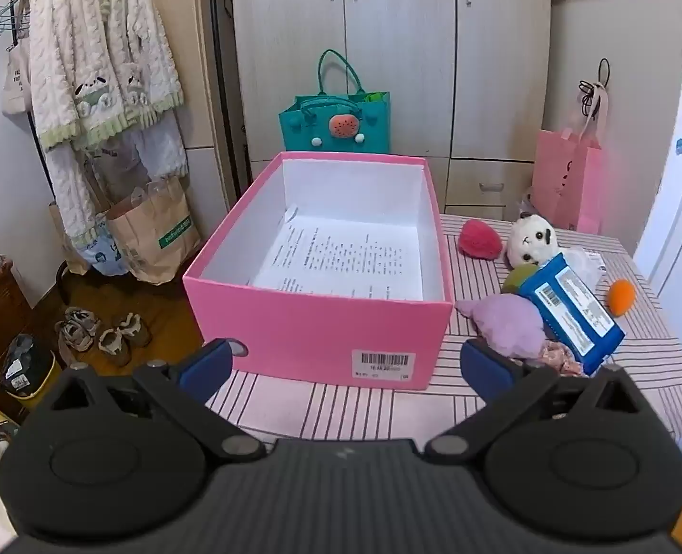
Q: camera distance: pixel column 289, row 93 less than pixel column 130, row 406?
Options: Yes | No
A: No
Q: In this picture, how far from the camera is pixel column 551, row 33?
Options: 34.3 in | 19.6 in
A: 34.3 in
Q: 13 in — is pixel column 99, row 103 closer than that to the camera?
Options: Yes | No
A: No
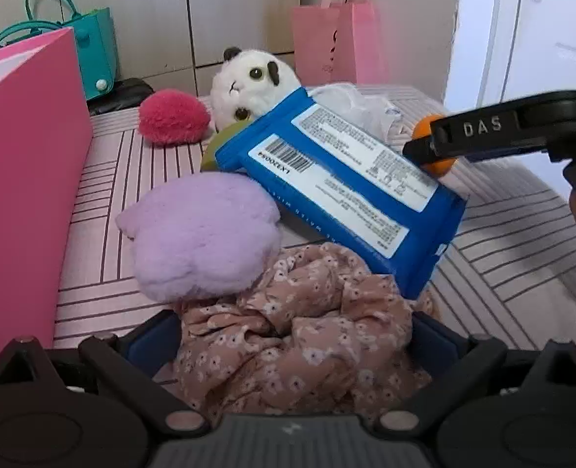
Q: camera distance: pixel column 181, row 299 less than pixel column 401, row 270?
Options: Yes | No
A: Yes
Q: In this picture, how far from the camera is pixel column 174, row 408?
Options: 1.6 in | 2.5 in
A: 2.5 in
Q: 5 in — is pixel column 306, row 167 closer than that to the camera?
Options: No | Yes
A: No
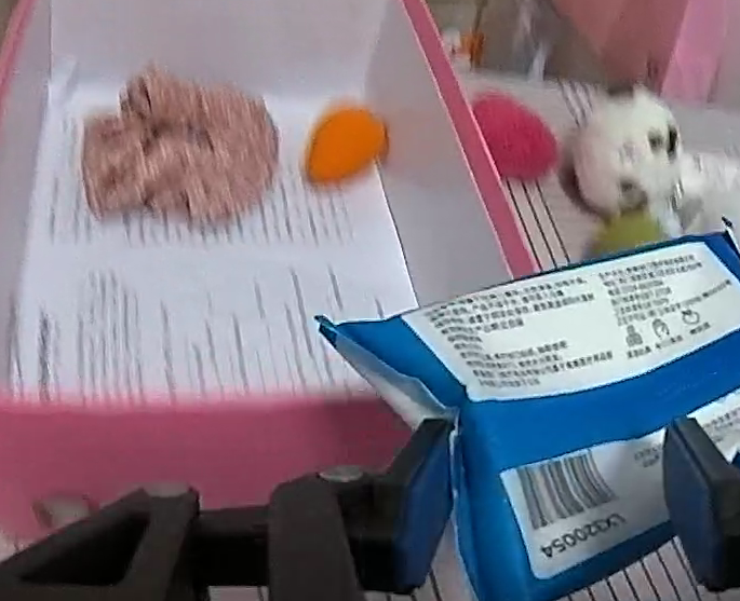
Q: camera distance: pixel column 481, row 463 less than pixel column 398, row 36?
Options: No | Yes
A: Yes
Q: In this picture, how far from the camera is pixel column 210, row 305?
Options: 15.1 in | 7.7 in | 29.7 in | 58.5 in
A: 15.1 in
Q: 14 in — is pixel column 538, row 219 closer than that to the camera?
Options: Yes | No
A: No
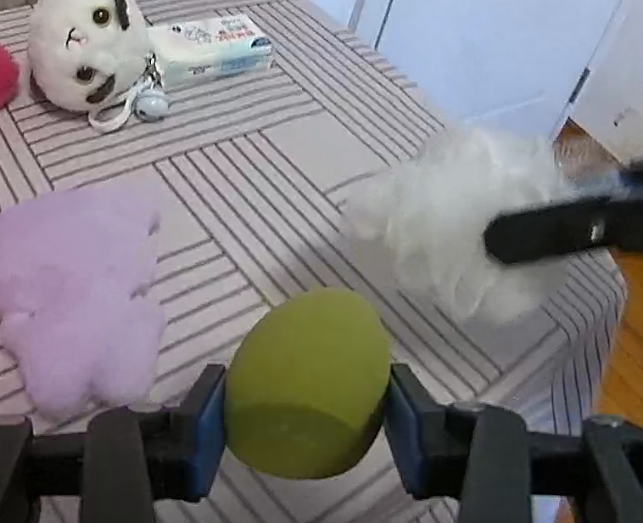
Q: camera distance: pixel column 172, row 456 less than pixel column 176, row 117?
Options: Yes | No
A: Yes
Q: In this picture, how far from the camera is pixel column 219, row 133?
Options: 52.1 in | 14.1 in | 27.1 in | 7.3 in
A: 14.1 in
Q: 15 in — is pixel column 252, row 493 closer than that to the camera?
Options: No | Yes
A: Yes
